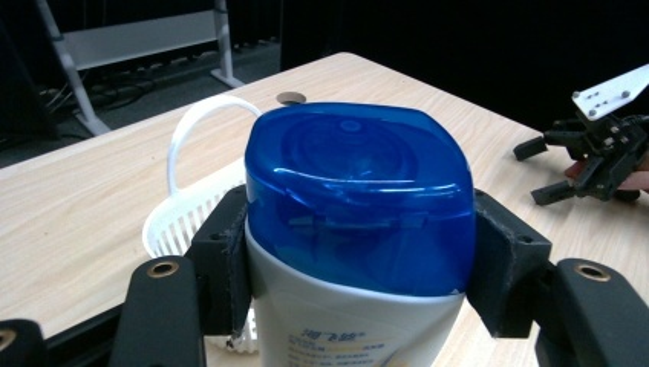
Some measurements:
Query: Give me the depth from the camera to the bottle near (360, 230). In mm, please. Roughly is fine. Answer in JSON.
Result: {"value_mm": 66}
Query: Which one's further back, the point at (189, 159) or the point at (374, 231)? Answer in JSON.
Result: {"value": "point at (189, 159)"}
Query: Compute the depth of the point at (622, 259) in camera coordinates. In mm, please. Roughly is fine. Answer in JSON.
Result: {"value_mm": 365}
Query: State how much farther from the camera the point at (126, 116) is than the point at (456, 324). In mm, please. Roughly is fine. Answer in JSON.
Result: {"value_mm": 1321}
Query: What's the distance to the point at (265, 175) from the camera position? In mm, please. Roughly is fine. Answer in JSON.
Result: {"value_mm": 69}
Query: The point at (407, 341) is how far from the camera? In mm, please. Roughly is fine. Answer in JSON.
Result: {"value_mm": 80}
